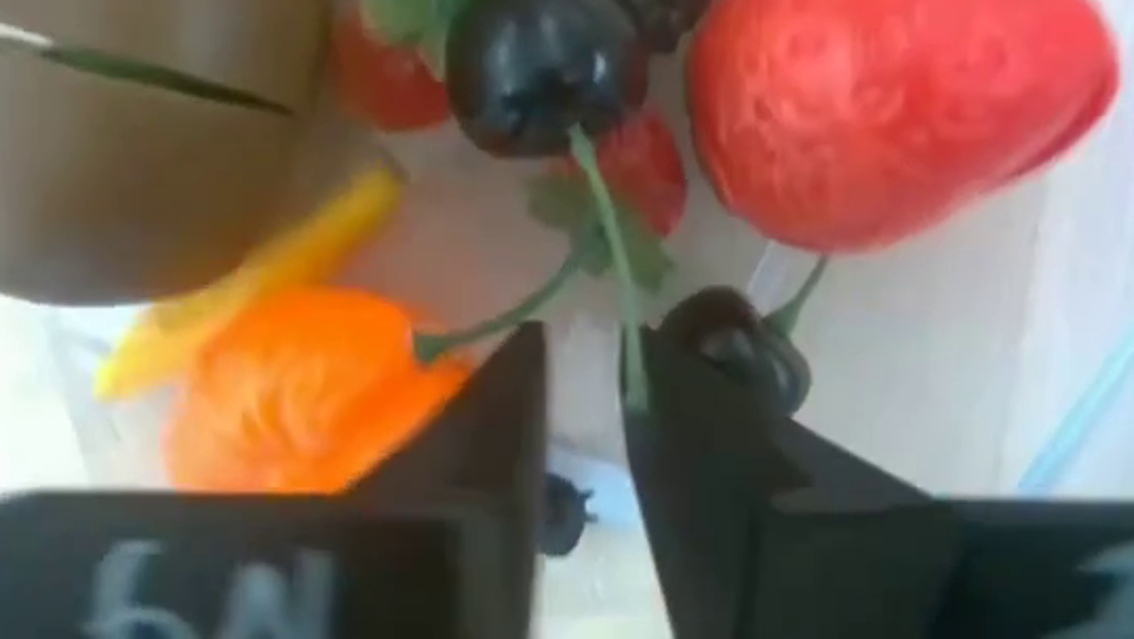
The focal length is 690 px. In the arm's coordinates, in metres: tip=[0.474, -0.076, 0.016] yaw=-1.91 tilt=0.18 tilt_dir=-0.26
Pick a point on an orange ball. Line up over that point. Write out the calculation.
Orange ball: pixel (313, 397)
Where the gripper would land: (565, 319)
Offset right in the picture ≈ -0.040 m
Offset up in the picture ≈ 0.000 m
Picture right, in the arm's axes = (cos(yaw), sin(yaw)) = (cos(-1.91), sin(-1.91)) = (-0.333, -0.943)
Picture up, in the arm's axes = (-sin(yaw), cos(yaw)) = (0.943, -0.333)
Move = offset right * picture right + offset up * picture up = -0.040 * (-0.333, -0.943) + 0.000 * (0.943, -0.333) = (0.013, 0.038) m
Target = tip + move = (0.474, -0.076) + (0.013, 0.038) = (0.487, -0.038) m
Distance to move = sqrt(0.013^2 + 0.038^2) = 0.040 m
Lined up before the move (within 0.02 m)? 0.040 >= 0.02, so no
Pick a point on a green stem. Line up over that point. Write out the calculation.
Green stem: pixel (641, 386)
Where the gripper would land: (565, 319)
Offset right in the picture ≈ 0.007 m
Offset up in the picture ≈ 0.005 m (as if seen from straight overhead; perspective puts the point's pixel below the landing spot)
Picture right, in the arm's axes = (cos(yaw), sin(yaw)) = (cos(-1.91), sin(-1.91)) = (-0.333, -0.943)
Picture up, in the arm's axes = (-sin(yaw), cos(yaw)) = (0.943, -0.333)
Move = offset right * picture right + offset up * picture up = 0.007 * (-0.333, -0.943) + 0.005 * (0.943, -0.333) = (0.002, -0.008) m
Target = tip + move = (0.474, -0.076) + (0.002, -0.008) = (0.476, -0.084) m
Distance to move = sqrt(0.002^2 + (-0.008)^2) = 0.008 m
Lined up before the move (within 0.02 m)? 0.008 < 0.02, so yes
